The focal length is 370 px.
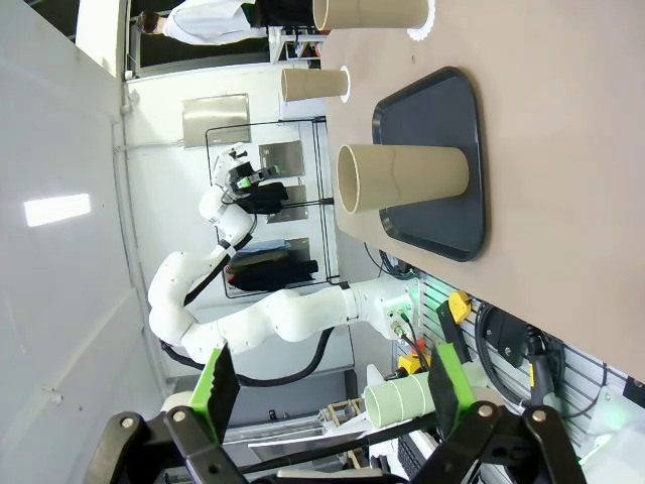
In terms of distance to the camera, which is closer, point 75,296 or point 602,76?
point 602,76

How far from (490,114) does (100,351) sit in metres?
3.332

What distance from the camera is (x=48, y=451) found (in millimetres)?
1535

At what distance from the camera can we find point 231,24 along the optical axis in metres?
2.080

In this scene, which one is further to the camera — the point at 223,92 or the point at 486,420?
the point at 223,92

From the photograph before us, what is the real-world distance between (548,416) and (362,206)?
0.349 meters

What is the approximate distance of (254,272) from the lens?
158.83 inches

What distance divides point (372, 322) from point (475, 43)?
76.6 centimetres

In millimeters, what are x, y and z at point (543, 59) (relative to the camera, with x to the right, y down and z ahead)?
(215, -187, 277)

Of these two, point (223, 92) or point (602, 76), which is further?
point (223, 92)

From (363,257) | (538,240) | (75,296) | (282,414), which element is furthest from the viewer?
(282,414)

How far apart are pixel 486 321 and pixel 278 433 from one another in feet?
11.904

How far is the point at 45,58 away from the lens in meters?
1.969

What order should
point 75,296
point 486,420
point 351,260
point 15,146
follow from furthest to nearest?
point 351,260 > point 75,296 > point 15,146 > point 486,420

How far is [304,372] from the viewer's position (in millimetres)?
945

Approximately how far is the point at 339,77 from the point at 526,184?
24.91 inches

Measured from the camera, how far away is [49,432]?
162.4 centimetres

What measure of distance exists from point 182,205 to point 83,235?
1450 millimetres

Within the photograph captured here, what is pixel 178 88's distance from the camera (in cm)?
393.6

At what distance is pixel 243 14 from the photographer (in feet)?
6.560

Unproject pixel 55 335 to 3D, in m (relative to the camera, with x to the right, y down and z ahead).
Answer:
(-1.925, 0.600, 2.076)

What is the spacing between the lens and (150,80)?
387.6cm

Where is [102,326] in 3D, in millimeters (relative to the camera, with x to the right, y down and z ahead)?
(-2019, 678, 2856)
